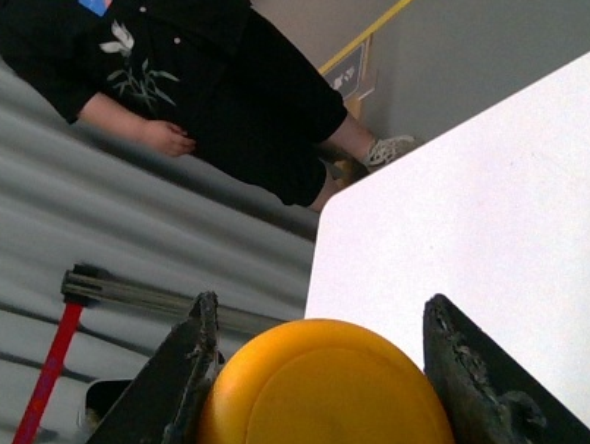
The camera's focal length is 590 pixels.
How far are the spot at pixel (59, 49) and the round yellow cap at pixel (327, 434) from each other, in millimetres? Tell me briefly. Answer: Straight line: 1476 mm.
please estimate depth for the round yellow cap at pixel (327, 434)
(Unit: millimetres) Answer in a sentence. Answer: Its depth is about 77 mm.
Report the depth value at the spot at pixel (54, 293). (Unit: millimetres) Answer in a sentence. Answer: I'd say 1618 mm.
How far apart are the spot at pixel (54, 293) and the spot at pixel (571, 75) in real space, point to point, in millimetres? Tell me briefly. Answer: About 1475 mm apart.
please estimate depth for the spot at pixel (571, 75)
(Unit: millimetres) Answer in a sentence. Answer: It's 512 mm away.
Depth-wise, how much farther is the spot at pixel (507, 296) than the spot at pixel (229, 384), in millimetres? Tell me briefly. Answer: 412 mm.
depth from camera for the spot at pixel (520, 207)
(Unit: millimetres) Answer in a sentence. Answer: The spot at pixel (520, 207) sits about 512 mm away.
Which is further off, the spot at pixel (147, 183) or the spot at pixel (59, 49)? Answer in a sentence. Answer: The spot at pixel (147, 183) sits farther back.
